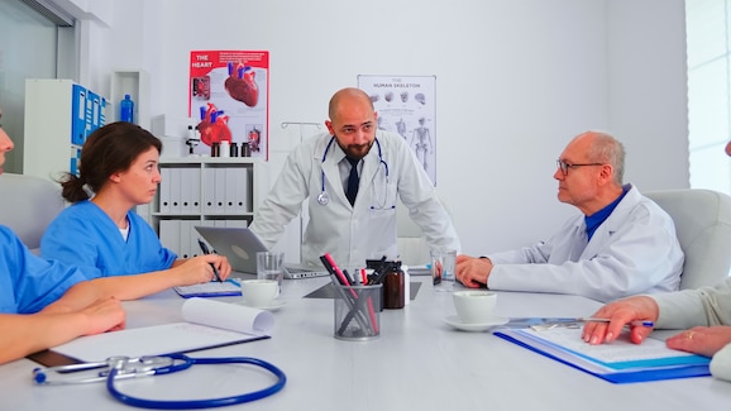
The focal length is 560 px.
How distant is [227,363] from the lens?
2.49 feet

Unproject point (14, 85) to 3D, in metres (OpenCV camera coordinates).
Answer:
(-1.96, -0.67, 3.15)

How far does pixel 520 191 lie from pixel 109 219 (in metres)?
3.31

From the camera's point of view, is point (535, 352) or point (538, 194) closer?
point (535, 352)

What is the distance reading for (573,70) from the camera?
4324 mm

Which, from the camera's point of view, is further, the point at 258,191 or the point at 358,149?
the point at 258,191

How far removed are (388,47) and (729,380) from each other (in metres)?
3.89

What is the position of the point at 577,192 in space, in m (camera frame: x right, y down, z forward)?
(0.71, -0.04, 1.88)

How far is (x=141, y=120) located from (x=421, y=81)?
2042mm

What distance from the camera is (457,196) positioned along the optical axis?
4304 millimetres

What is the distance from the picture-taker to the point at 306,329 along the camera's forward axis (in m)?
1.01

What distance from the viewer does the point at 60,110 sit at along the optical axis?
3.02 m

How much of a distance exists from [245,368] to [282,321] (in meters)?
0.34

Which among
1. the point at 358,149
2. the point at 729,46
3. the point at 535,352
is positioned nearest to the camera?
the point at 535,352

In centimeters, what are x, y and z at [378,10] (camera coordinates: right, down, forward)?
(10, -149, 429)

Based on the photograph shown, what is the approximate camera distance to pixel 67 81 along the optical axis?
9.96 feet

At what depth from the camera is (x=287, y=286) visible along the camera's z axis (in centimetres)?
162

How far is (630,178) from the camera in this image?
159 inches

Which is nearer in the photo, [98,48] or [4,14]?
[4,14]

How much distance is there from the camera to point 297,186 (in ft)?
8.54

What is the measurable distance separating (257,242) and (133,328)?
716mm

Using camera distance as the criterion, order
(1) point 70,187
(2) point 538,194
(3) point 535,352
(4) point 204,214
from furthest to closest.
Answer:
(2) point 538,194, (4) point 204,214, (1) point 70,187, (3) point 535,352

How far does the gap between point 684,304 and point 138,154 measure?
152cm
